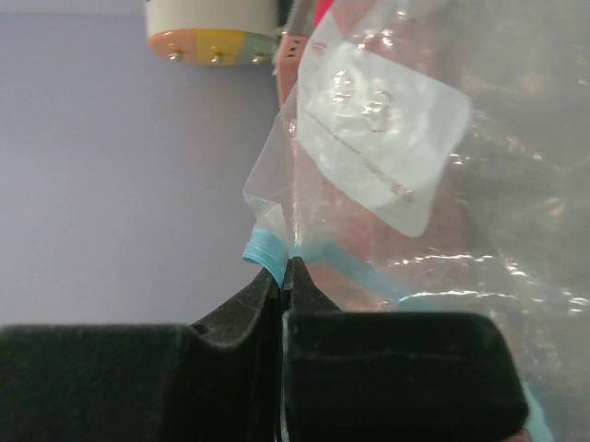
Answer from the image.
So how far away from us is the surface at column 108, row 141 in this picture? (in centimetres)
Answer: 75.9
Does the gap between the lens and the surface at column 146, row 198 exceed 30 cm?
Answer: yes
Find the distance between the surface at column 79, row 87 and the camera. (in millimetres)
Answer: 758
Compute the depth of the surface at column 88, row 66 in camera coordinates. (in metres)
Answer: 0.766
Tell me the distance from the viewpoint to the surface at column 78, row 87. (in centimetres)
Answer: 75.8
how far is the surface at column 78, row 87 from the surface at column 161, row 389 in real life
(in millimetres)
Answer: 908
